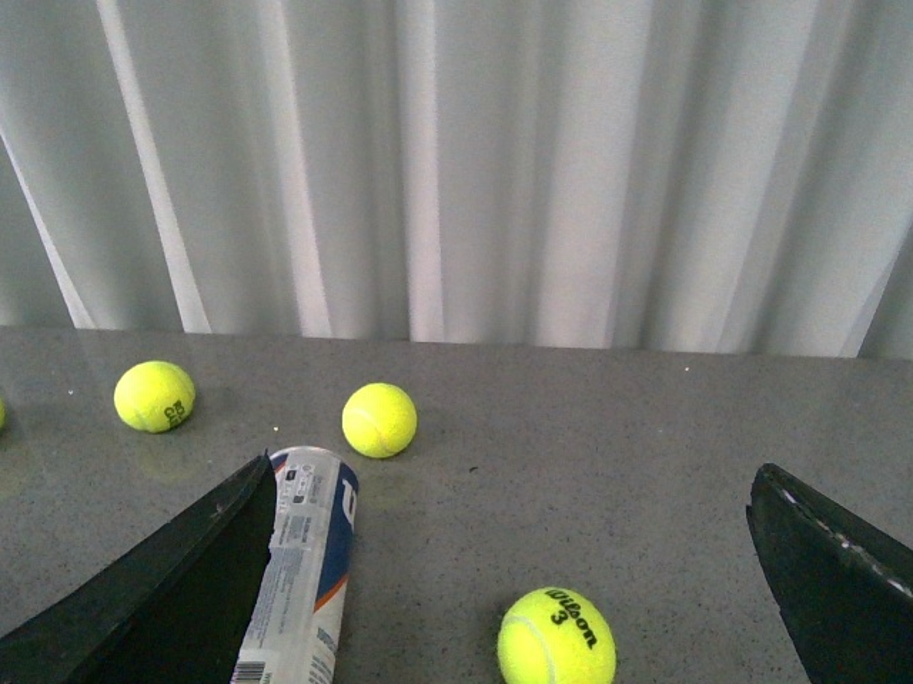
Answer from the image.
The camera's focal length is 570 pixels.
depth at the can at x=290, y=644 (millimetres):
304
the can at x=290, y=644 L/R of the fingertips:
left
fingers-to-can at x=290, y=644 vertical offset, gripper frame (millimetres):
down: 221
